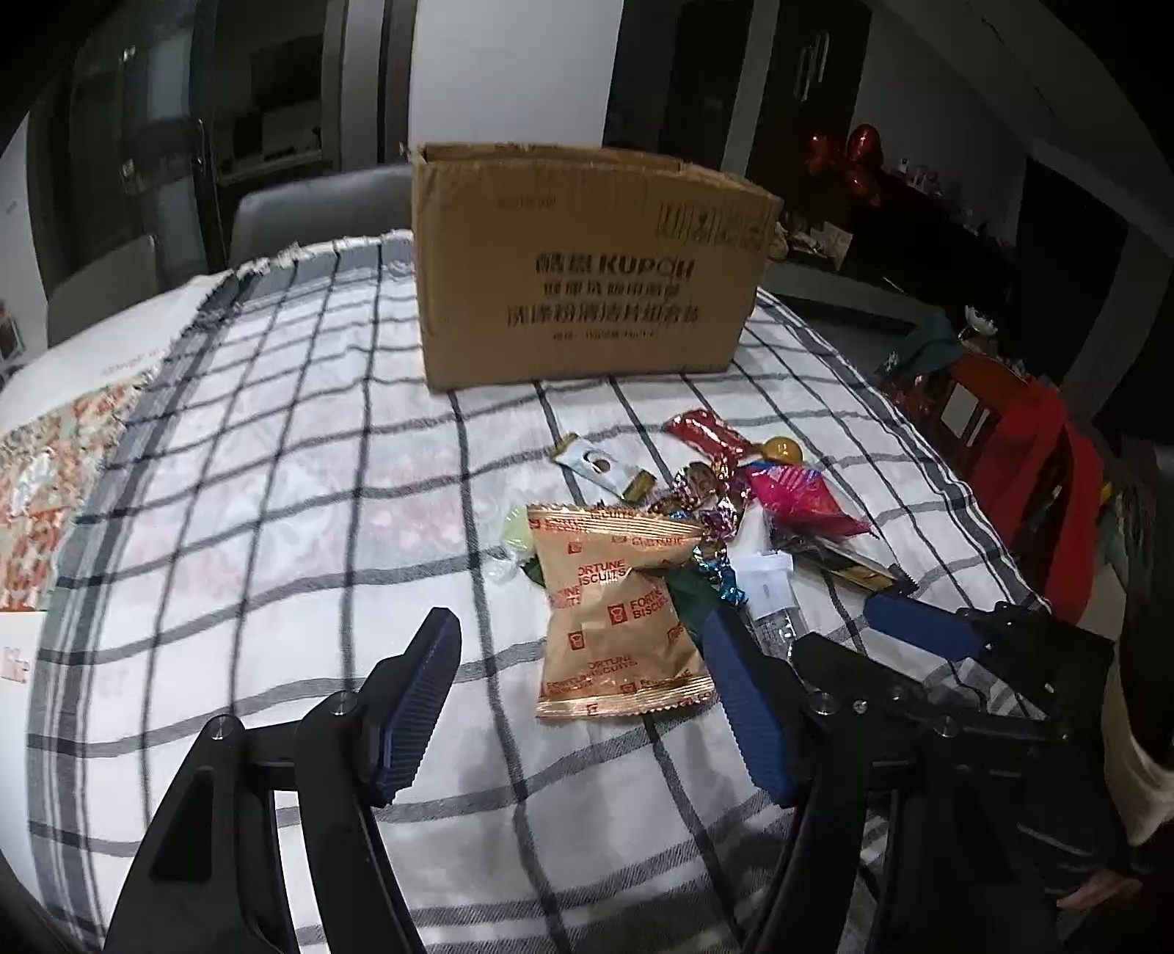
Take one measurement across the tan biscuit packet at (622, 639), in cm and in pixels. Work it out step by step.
Actual size ≈ 7.9 cm
Endpoints: (617, 508), (626, 714)
Size in pixels = √((626 − 617)² + (714 − 508)²) = 206 px
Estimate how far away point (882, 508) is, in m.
0.259
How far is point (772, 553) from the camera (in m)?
0.208
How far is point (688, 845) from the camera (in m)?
0.127
